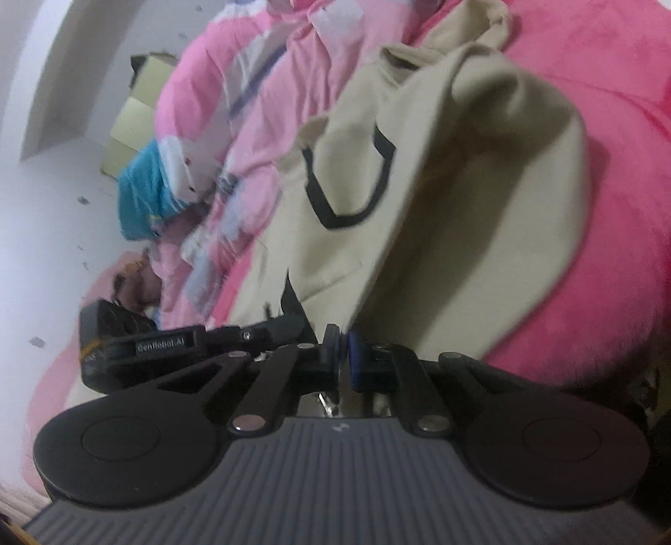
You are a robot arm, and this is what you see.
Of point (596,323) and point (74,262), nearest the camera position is point (596,323).
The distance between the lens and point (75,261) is 55.0 in.
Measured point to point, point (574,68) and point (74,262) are 85.8 in apart.
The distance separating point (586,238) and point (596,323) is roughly 1.6 in.
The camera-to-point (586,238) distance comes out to 4.3 in.
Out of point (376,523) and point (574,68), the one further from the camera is point (574,68).
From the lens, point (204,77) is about 25.3 in away.
